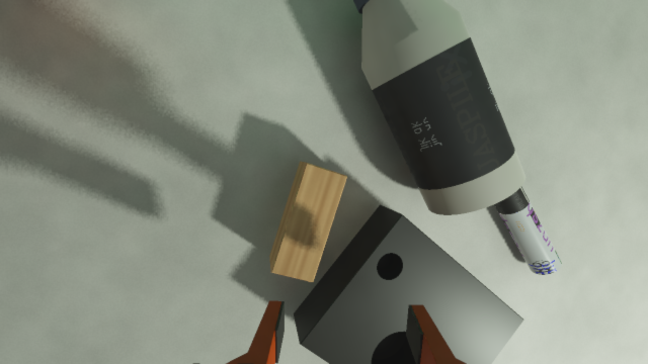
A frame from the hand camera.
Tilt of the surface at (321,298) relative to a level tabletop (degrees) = 90
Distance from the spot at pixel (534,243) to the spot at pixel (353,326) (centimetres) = 12.3
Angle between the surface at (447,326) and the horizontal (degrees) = 0
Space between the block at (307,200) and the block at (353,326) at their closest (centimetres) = 1.3
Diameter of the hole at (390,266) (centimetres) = 1.4
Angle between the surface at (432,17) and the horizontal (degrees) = 26
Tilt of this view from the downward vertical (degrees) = 13
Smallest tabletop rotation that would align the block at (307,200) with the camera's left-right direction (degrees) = 72
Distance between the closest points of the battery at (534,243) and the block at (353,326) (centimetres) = 3.2
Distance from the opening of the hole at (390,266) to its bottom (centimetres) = 1.5
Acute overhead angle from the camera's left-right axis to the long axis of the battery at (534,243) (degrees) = 56
